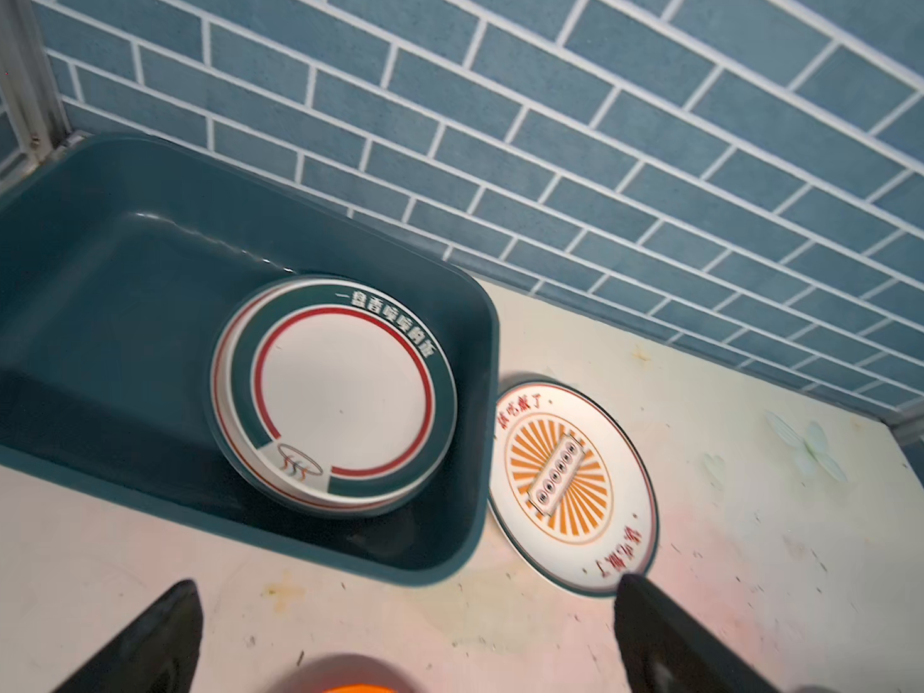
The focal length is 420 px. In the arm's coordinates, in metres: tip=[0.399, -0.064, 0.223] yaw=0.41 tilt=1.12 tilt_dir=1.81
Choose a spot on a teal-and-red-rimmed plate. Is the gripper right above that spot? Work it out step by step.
Teal-and-red-rimmed plate: pixel (342, 396)
Where the gripper would land: (278, 651)
Offset right in the image ≈ 0.019 m
Offset up in the image ≈ 0.153 m
Image right, in the arm's axes = (cos(yaw), sin(yaw)) = (cos(0.41), sin(0.41)) = (0.917, 0.399)
Image up, in the arm's axes = (-sin(yaw), cos(yaw)) = (-0.399, 0.917)
Move = offset right × image right + offset up × image up = 0.019 × (0.917, 0.399) + 0.153 × (-0.399, 0.917) = (-0.044, 0.148) m
New position = tip + move = (0.399, -0.064) + (-0.044, 0.148) = (0.355, 0.084) m
Distance to move = √((-0.044)² + 0.148²) = 0.154 m
Lined up (within 0.02 m)? 0.154 ≥ 0.02, so no
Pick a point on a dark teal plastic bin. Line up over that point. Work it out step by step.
Dark teal plastic bin: pixel (48, 330)
Where the gripper would land: (278, 651)
Offset right in the image ≈ -0.195 m
Offset up in the image ≈ 0.179 m
Image right, in the arm's axes = (cos(yaw), sin(yaw)) = (cos(0.41), sin(0.41)) = (0.917, 0.399)
Image up, in the arm's axes = (-sin(yaw), cos(yaw)) = (-0.399, 0.917)
Move = offset right × image right + offset up × image up = -0.195 × (0.917, 0.399) + 0.179 × (-0.399, 0.917) = (-0.250, 0.086) m
New position = tip + move = (0.399, -0.064) + (-0.250, 0.086) = (0.149, 0.022) m
Distance to move = √((-0.250)² + 0.086²) = 0.264 m
Lined up to begin with (within 0.02 m)? 0.264 ≥ 0.02, so no
